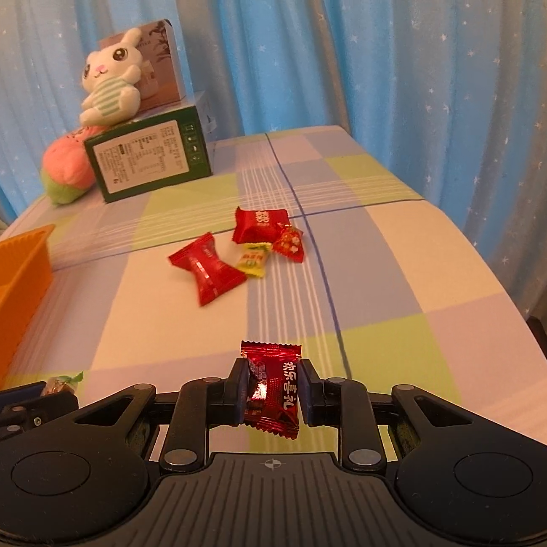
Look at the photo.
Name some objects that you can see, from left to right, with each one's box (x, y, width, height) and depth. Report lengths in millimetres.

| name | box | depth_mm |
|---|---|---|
| pink and green plush | [40, 127, 65, 77] | 473 |
| white rabbit plush toy | [80, 28, 63, 99] | 387 |
| green box | [85, 92, 131, 110] | 455 |
| brown box | [99, 19, 87, 93] | 489 |
| yellow candy packet | [235, 242, 37, 36] | 307 |

